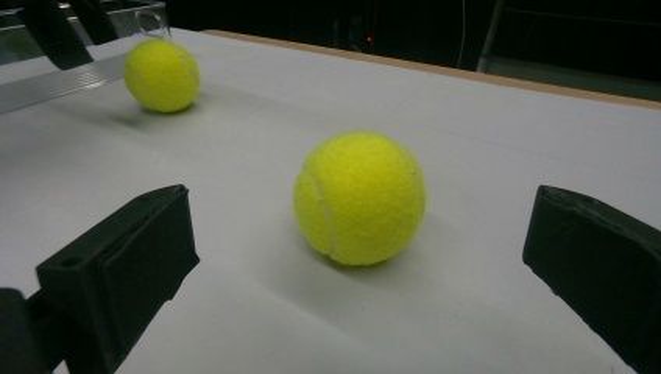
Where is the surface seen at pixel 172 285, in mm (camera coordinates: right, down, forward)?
(-38, 24, 81)

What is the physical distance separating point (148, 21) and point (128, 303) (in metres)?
0.45

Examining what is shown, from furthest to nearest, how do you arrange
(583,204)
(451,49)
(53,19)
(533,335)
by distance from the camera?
1. (451,49)
2. (53,19)
3. (533,335)
4. (583,204)

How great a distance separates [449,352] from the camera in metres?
0.14

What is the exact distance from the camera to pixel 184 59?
0.30 meters

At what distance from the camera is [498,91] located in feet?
1.25

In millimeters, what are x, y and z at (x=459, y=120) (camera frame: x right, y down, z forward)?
(121, -62, 318)

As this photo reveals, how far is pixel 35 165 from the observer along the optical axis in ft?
0.83

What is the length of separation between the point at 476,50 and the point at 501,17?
5.95 inches

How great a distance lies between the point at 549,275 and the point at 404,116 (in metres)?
0.26

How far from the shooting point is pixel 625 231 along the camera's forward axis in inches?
2.61

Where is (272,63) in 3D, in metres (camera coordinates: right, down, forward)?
(-0.079, -0.168, 0.460)

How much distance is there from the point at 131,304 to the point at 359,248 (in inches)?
3.92

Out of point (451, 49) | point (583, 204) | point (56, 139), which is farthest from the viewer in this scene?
point (451, 49)

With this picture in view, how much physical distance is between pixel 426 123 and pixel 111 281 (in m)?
0.29

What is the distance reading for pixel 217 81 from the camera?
0.40m

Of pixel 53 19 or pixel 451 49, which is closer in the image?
pixel 53 19

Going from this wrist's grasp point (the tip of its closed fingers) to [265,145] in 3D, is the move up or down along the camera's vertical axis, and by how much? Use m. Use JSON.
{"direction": "up", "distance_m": 0.040}

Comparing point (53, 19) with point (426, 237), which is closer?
point (426, 237)

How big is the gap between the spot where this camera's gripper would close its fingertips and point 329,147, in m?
0.05

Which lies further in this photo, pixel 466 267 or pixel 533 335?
pixel 466 267

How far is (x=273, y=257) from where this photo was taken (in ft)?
0.60

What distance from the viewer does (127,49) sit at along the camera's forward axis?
1.311 feet

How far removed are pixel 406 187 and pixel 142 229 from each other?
106 millimetres

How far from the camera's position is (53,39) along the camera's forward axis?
0.728 feet

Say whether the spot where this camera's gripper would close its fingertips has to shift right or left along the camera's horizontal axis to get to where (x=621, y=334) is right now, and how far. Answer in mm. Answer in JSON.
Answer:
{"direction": "right", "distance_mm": 50}

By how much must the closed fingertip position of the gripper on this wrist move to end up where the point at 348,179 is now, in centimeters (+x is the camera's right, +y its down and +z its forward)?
(-0.1, -0.9, 3.0)
